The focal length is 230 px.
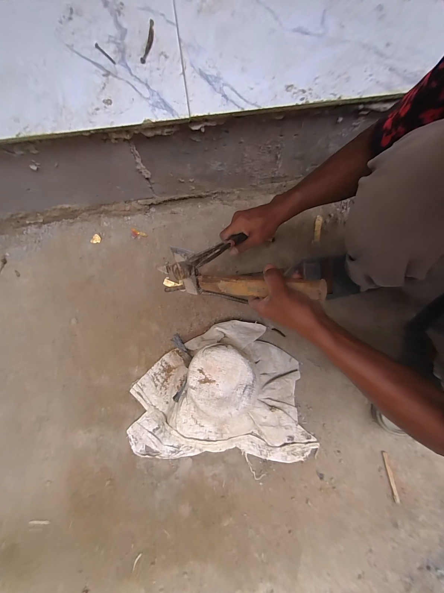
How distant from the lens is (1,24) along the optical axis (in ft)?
1.330

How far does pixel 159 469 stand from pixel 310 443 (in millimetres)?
339

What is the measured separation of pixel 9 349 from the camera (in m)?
0.554

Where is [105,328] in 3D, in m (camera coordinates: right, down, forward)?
(-0.287, 0.078, 0.565)

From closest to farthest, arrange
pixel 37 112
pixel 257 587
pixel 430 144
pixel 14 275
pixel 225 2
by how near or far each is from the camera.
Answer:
1. pixel 430 144
2. pixel 37 112
3. pixel 225 2
4. pixel 257 587
5. pixel 14 275

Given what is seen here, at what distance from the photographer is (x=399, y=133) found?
0.917 ft

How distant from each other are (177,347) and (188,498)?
1.055 feet

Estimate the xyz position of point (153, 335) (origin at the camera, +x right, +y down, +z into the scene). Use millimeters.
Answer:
(-169, 96, 566)

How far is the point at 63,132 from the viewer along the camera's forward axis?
366 mm

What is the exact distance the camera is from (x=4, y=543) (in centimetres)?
48.2

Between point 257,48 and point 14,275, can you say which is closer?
point 257,48

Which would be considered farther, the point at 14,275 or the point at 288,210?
the point at 14,275

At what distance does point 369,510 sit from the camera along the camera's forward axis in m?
0.498

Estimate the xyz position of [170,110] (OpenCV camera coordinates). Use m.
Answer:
(-0.085, -0.305, 0.375)

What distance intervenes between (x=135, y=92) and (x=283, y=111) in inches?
9.90

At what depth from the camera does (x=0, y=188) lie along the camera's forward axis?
48.3 cm

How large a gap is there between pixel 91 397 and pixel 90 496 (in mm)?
201

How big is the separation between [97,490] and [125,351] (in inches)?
11.63

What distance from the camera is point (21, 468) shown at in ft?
1.649

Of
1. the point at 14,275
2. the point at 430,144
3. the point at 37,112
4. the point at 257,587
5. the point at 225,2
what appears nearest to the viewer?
the point at 430,144

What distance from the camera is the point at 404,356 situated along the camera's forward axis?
19.60 inches

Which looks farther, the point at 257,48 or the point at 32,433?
the point at 32,433

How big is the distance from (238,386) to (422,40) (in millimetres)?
694
